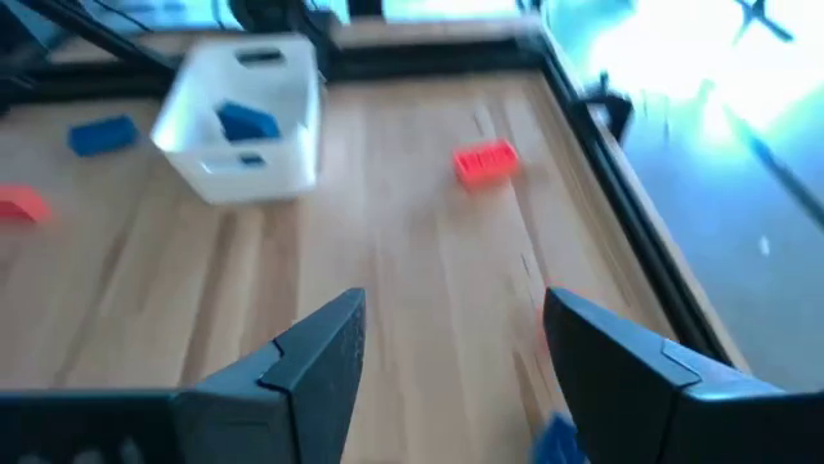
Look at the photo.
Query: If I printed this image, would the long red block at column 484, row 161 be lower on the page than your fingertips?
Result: No.
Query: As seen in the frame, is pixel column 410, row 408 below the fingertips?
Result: Yes.
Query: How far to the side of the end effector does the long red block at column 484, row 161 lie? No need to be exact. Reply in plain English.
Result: Probably 6 centimetres right.
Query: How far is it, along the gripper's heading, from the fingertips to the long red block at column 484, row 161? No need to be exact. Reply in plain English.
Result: Around 36 centimetres forward.
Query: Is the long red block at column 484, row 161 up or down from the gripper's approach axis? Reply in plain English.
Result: Move down.
